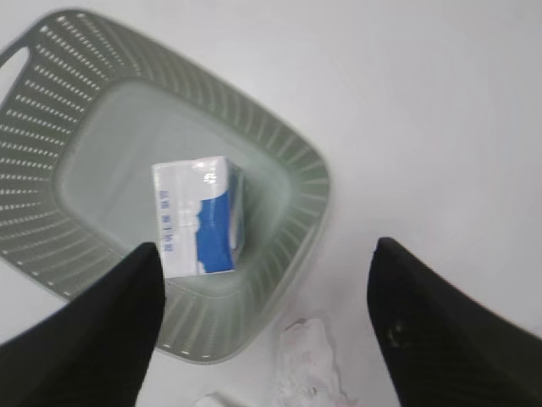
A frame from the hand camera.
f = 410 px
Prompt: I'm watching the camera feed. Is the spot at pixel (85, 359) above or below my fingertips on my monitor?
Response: In the picture, the spot at pixel (85, 359) is below the fingertips.

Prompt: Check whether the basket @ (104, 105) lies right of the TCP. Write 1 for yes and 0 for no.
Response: 0

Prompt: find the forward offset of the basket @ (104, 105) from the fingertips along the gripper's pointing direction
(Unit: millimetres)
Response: Roughly 201 mm ahead of the tips.

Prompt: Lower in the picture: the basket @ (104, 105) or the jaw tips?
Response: In the picture, the jaw tips appear lower than the basket @ (104, 105).

